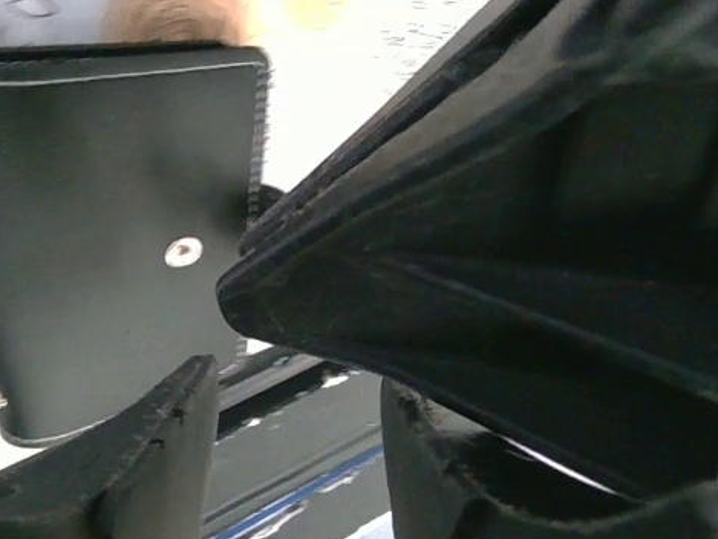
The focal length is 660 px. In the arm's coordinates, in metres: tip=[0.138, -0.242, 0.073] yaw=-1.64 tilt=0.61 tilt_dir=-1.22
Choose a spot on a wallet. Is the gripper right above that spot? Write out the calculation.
Wallet: pixel (100, 137)
Spot straight below the gripper: (180, 239)
Offset right in the image ≈ -0.021 m
Offset up in the image ≈ 0.043 m
Image right, in the arm's axes = (cos(yaw), sin(yaw)) = (cos(-1.64), sin(-1.64)) = (-0.069, -0.998)
Image up, in the arm's axes = (-sin(yaw), cos(yaw)) = (0.998, -0.069)
Move = offset right * image right + offset up * image up = -0.021 * (-0.069, -0.998) + 0.043 * (0.998, -0.069) = (0.044, 0.018) m
New position = tip + move = (0.138, -0.242) + (0.044, 0.018) = (0.182, -0.224) m
Distance to move = sqrt(0.044^2 + 0.018^2) = 0.048 m
Lined up (within 0.02 m)? 0.048 >= 0.02, so no
